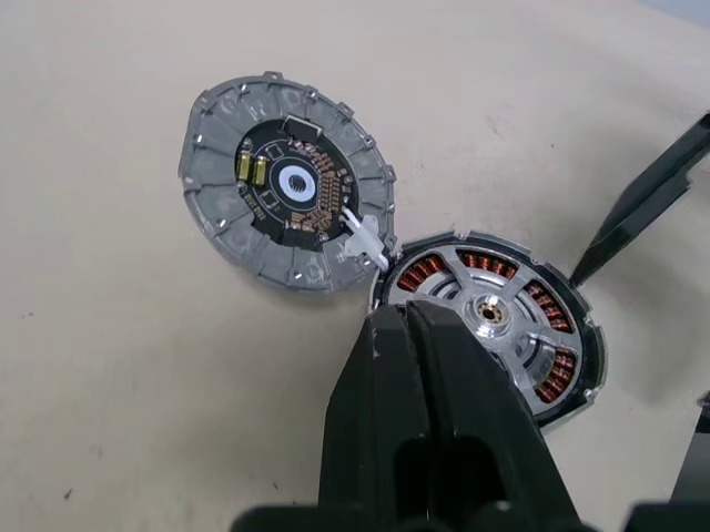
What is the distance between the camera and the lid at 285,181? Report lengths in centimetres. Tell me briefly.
I'd estimate 15.5cm.
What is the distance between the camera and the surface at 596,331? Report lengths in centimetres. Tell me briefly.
I'd estimate 15.2cm.
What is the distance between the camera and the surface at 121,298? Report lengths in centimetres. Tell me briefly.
I'd estimate 16.9cm.
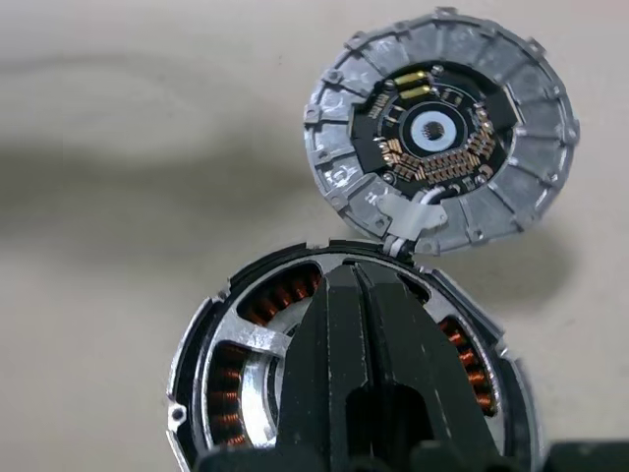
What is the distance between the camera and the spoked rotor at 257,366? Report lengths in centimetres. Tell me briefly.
I'd estimate 10.4cm.
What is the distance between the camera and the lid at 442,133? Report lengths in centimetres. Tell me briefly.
I'd estimate 13.7cm.
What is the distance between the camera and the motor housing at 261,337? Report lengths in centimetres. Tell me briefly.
I'd estimate 10.2cm.
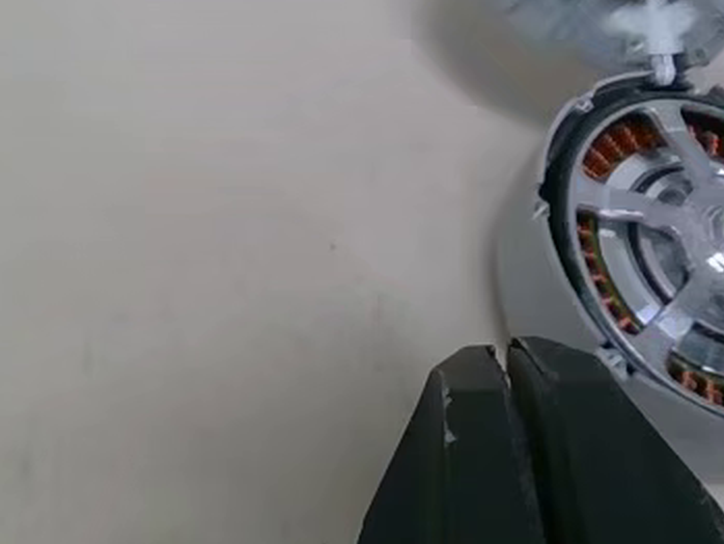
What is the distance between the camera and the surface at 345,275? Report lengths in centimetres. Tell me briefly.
I'd estimate 18.0cm.
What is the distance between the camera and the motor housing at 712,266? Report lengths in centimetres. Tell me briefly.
I'd estimate 15.8cm.
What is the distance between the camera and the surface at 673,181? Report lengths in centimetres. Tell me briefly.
I'd estimate 16.8cm.
